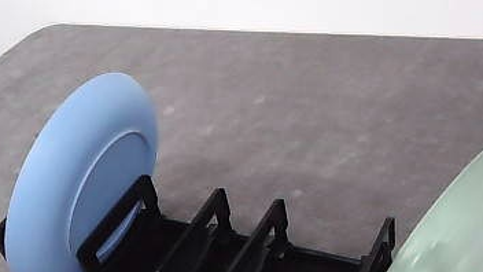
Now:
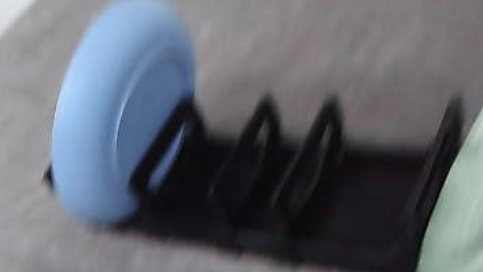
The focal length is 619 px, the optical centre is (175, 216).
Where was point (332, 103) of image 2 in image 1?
[279, 206]
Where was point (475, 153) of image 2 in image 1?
[402, 271]
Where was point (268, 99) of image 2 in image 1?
[220, 192]
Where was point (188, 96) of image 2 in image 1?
[146, 176]
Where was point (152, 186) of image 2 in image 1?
[99, 259]
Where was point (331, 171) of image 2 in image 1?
[271, 267]
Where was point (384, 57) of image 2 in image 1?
[331, 164]
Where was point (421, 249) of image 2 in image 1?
out of view
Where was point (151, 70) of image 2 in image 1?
[111, 149]
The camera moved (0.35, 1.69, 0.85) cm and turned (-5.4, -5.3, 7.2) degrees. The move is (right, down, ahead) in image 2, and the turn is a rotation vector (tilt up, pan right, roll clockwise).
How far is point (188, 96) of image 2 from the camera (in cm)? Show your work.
In image 1: (146, 176)
Lens distortion: small
With the camera's turn undone = (146, 176) rotated by (5.4, 5.3, -7.2) degrees = (195, 117)
Shift in y = 117 - 96 = 21 px
Pixels from centre = 117 - 216 = -99 px
Depth = (focal length * move down - pixels from centre * move ahead) / shift = (619 * 1.69 - (-99) * 0.85) / 21 = (1046.11 - (-84.15)) / 21 = 1130.26 / 21 = 53.8 cm
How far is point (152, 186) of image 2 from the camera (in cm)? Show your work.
In image 1: (99, 259)
Lens distortion: small
With the camera's turn undone = (99, 259) rotated by (5.4, 5.3, -7.2) degrees = (159, 206)
Shift in y = 206 - 186 = 20 px
Pixels from centre = 206 - 216 = -10 px
Depth = (focal length * move down - pixels from centre * move ahead) / shift = (619 * 1.69 - (-10) * 0.85) / 20 = (1046.11 - (-8.5)) / 20 = 1054.61 / 20 = 52.7 cm
